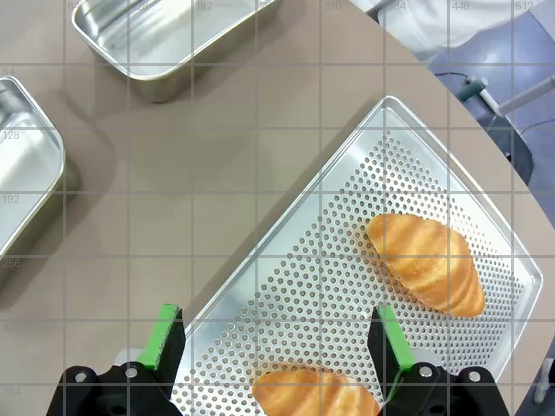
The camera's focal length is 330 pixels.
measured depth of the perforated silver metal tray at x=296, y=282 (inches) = 10.4
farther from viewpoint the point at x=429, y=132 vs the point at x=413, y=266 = point at x=429, y=132
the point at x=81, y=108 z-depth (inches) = 9.9
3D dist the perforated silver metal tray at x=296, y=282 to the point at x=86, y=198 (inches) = 7.4
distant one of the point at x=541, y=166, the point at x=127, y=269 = point at x=541, y=166
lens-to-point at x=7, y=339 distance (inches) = 8.1
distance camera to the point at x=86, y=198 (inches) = 9.5
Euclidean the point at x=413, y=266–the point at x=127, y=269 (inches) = 8.9
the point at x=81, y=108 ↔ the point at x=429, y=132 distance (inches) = 13.1
